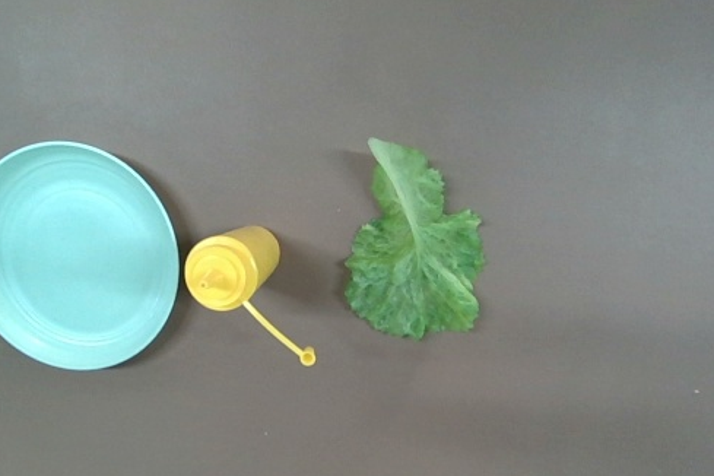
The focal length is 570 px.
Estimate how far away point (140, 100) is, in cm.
47.5
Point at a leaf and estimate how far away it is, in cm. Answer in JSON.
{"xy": [415, 262], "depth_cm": 46.4}
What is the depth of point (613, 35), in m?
0.428
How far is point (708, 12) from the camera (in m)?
0.418
